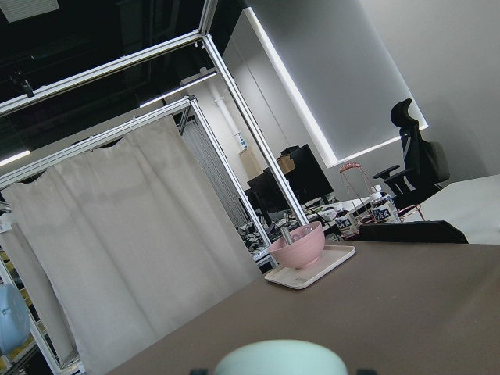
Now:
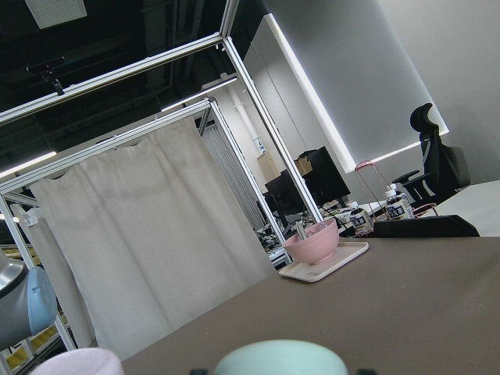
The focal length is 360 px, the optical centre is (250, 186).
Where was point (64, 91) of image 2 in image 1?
[34, 92]
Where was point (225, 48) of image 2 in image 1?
[204, 46]
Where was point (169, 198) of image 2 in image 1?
[150, 200]
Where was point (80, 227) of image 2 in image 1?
[57, 233]
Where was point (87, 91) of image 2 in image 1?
[59, 92]
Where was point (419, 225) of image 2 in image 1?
[406, 228]
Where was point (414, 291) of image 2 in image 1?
[405, 302]
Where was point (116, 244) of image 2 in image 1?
[95, 250]
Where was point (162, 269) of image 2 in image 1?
[144, 273]
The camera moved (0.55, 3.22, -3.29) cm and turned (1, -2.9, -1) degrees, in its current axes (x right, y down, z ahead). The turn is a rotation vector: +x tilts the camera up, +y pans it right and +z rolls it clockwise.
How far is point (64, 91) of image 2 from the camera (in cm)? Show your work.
In image 1: (34, 92)
Lens distortion: small
Without the rotation = (34, 92) rotated by (-1, 2.9, 1) degrees = (60, 98)
Shift in y = 98 - 91 = 7 px, too small to triangulate
Depth by eye ≈ 123.2 cm
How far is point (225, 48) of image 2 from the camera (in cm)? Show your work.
In image 1: (204, 46)
Lens distortion: small
Without the rotation = (204, 46) rotated by (-1, 2.9, 1) degrees = (225, 53)
Shift in y = 53 - 48 = 5 px, too small to triangulate
Depth by eye ≈ 137.3 cm
